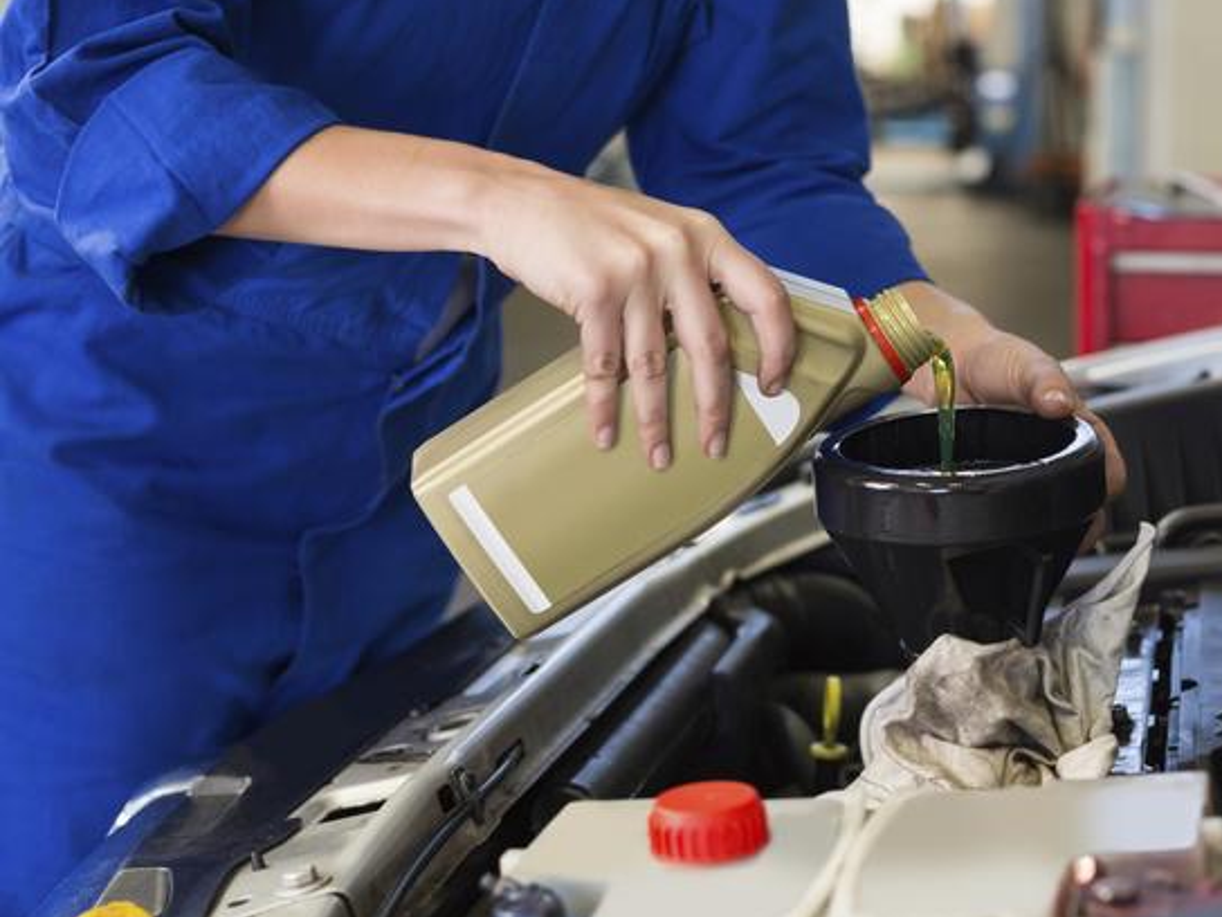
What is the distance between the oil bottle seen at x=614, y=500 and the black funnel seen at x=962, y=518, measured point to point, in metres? 0.17
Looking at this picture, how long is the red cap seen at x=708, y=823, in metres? 0.04
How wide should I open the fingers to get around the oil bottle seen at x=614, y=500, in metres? 0.10
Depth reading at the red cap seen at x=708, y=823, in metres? 1.09
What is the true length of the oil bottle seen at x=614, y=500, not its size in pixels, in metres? 0.24
